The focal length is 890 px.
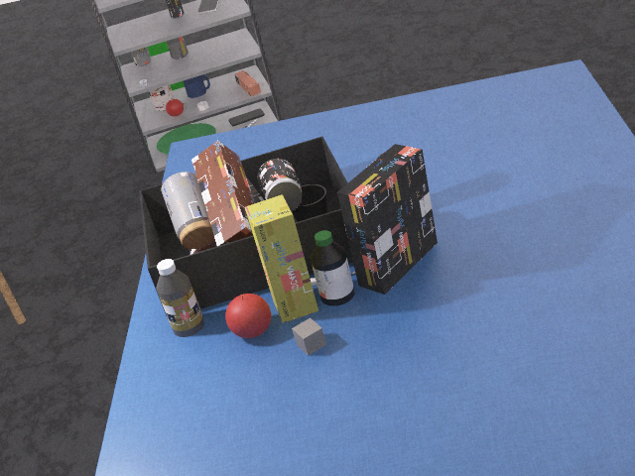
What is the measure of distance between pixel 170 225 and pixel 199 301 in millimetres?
297

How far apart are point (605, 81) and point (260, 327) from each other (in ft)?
7.487

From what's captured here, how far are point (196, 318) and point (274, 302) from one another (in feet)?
0.468

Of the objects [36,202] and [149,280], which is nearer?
[149,280]

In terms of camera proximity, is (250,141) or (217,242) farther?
(250,141)

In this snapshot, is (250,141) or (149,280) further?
(250,141)

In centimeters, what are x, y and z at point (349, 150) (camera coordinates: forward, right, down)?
(204.3, 7.4, -20.2)

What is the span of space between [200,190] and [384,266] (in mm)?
396

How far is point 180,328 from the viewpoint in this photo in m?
1.591

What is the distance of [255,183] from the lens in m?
1.886

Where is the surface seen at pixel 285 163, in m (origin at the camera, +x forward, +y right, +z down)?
(1.744, -0.063, -0.147)

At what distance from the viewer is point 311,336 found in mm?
1477

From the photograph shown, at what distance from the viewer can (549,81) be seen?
6.935 feet

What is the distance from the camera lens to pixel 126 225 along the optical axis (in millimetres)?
3197

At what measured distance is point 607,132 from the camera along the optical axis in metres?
1.873

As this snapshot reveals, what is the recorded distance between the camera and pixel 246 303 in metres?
1.524

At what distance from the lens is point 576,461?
1.200 m

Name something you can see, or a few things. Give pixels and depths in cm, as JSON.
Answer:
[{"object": "box", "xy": [224, 192], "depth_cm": 166.4}]
